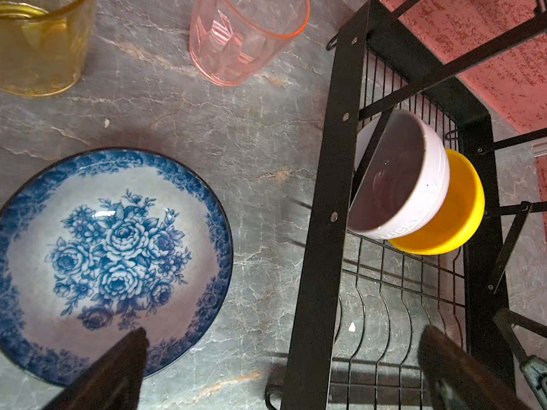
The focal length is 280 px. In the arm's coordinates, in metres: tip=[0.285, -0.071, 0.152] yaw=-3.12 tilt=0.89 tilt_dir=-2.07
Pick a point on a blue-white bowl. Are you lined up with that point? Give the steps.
Blue-white bowl: pixel (107, 266)
Spot straight below the gripper: (201, 312)
Offset right in the image: about -0.052 m
Offset up in the image: about 0.026 m
Image right, in the arm's axes = (cos(yaw), sin(yaw)) = (cos(-3.12), sin(-3.12)) = (-1.000, -0.022)
Image up, in the arm's axes = (-sin(yaw), cos(yaw)) = (0.022, -1.000)
Move = offset right * image right + offset up * image up = -0.052 * (-1.000, -0.022) + 0.026 * (0.022, -1.000) = (0.053, -0.025) m
New position = tip + move = (0.285, -0.071) + (0.053, -0.025) = (0.338, -0.096) m
Distance to move = sqrt(0.053^2 + (-0.025)^2) = 0.059 m
Lined up (within 0.02 m)? 0.059 >= 0.02, so no
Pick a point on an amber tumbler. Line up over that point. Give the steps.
Amber tumbler: pixel (5, 27)
Spot straight below the gripper: (201, 312)
Offset right in the image: about -0.104 m
Offset up in the image: about 0.116 m
Image right, in the arm's axes = (cos(yaw), sin(yaw)) = (cos(-3.12), sin(-3.12)) = (-1.000, -0.022)
Image up, in the arm's axes = (-sin(yaw), cos(yaw)) = (0.022, -1.000)
Move = offset right * image right + offset up * image up = -0.104 * (-1.000, -0.022) + 0.116 * (0.022, -1.000) = (0.107, -0.114) m
New position = tip + move = (0.285, -0.071) + (0.107, -0.114) = (0.392, -0.185) m
Distance to move = sqrt(0.107^2 + (-0.114)^2) = 0.156 m
Lined up already (within 0.02 m)? 0.156 >= 0.02, so no
